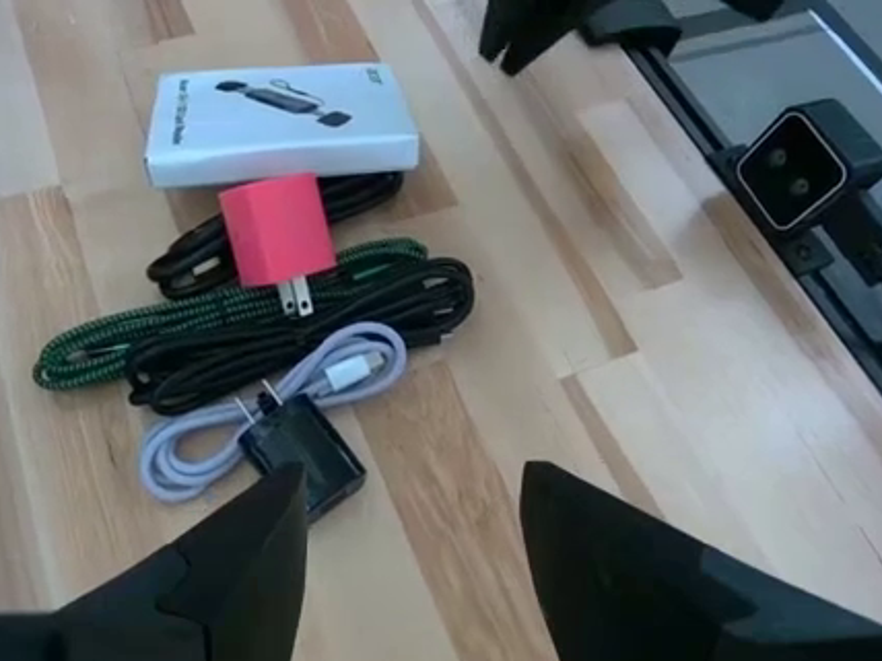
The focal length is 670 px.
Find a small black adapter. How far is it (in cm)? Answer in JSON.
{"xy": [295, 445], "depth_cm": 24.1}
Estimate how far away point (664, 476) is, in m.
0.281
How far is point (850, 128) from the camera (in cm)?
30.1
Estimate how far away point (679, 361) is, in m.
0.304
